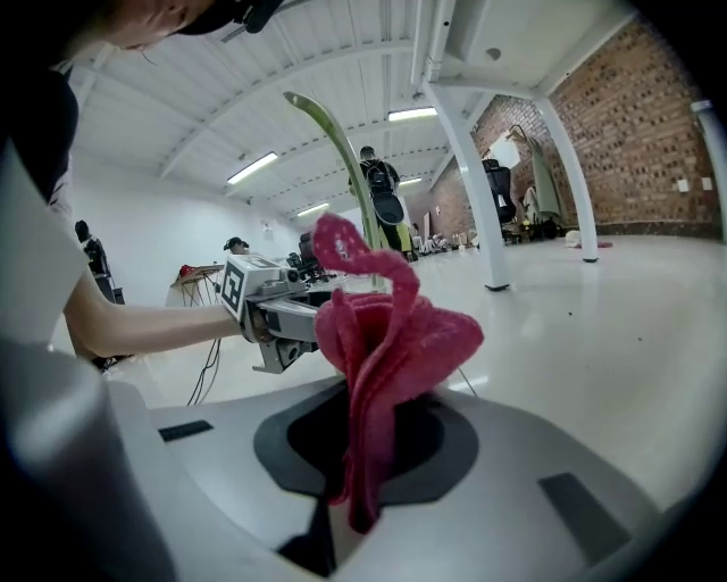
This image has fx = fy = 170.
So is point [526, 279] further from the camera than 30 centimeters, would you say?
Yep.

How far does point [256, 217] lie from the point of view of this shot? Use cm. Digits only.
423.4

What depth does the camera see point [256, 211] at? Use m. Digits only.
4.271

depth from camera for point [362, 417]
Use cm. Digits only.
6.7

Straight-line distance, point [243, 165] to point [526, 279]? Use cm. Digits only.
466.7

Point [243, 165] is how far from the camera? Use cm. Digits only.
268.0

